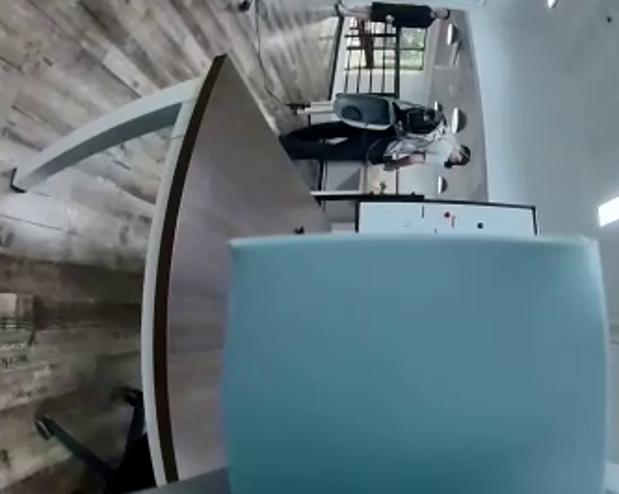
Can you tell how far the point at (196, 355) is from the camera?
(A) 77.5 centimeters
(B) 285.8 centimeters
(C) 148.8 centimeters
(D) 40.4 centimeters
(D)

distance from camera to the point at (502, 62)?
(A) 1286.3 centimeters
(B) 343.3 centimeters
(C) 664.5 centimeters
(B)

What is the Euclidean distance between the point at (196, 355) and the point at (170, 355)?
(A) 10.5 centimeters
(B) 5.5 centimeters
(B)

